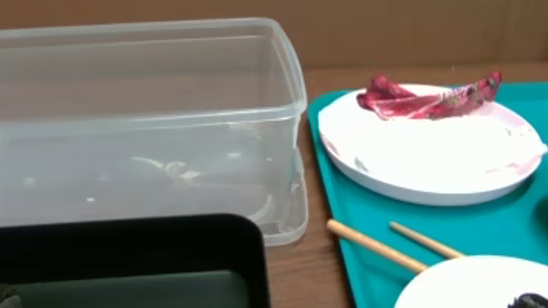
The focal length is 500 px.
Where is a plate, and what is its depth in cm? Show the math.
Location: (449, 178)
Opposite edges: (323, 141), (539, 161)
Apparent size = sqrt((539 - 323)^2 + (161 - 141)^2) = 217 px
True size ≈ 17.3 cm
Distance from the camera = focal length * true size / apparent size = 500 * 17.3 / 217 = 39.9 cm
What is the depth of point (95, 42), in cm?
44.7
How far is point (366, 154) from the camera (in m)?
0.404
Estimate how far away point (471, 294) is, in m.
0.259
